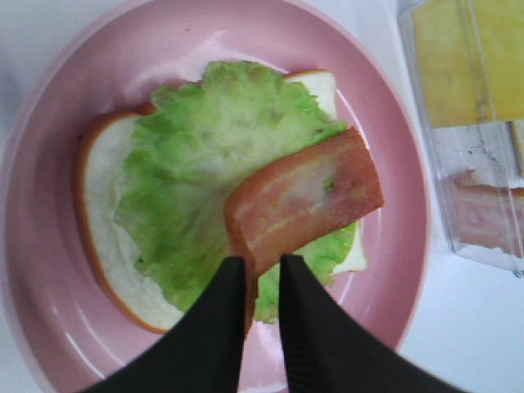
Measure the width of the bacon strip at [319, 188] from the image.
a: 41mm
b: 79mm
a
For this image, determine the depth of the plate.
a: 156mm
b: 339mm
c: 33mm
d: 72mm
a
I want to know how far the lettuce at [219, 128] is from the camera.
a: 172mm
b: 78mm
a
Quick one: depth of the bacon strip at [319, 188]?
a: 189mm
b: 271mm
a
